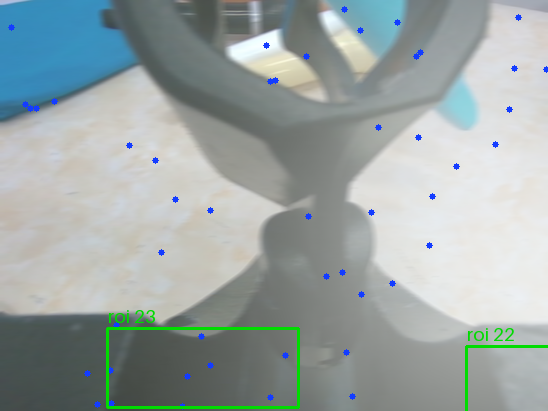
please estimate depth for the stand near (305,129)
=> It's 0.048m away.
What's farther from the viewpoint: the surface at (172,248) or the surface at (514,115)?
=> It would be the surface at (514,115).
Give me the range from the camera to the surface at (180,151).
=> 0.335m from the camera.
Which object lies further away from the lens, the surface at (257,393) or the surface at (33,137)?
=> That would be the surface at (33,137).
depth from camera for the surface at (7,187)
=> It's about 0.321m away.
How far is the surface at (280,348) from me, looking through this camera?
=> Close to 0.103m.
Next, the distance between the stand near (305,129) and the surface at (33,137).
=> approx 0.384m
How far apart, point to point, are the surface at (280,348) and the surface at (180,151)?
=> approx 0.262m
